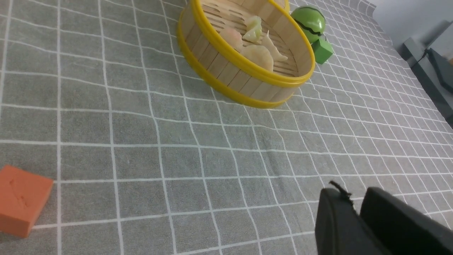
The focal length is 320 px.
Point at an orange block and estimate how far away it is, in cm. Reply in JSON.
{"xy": [21, 199], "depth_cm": 22.8}
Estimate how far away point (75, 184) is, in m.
0.287
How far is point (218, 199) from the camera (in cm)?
36.2
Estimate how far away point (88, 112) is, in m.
0.333
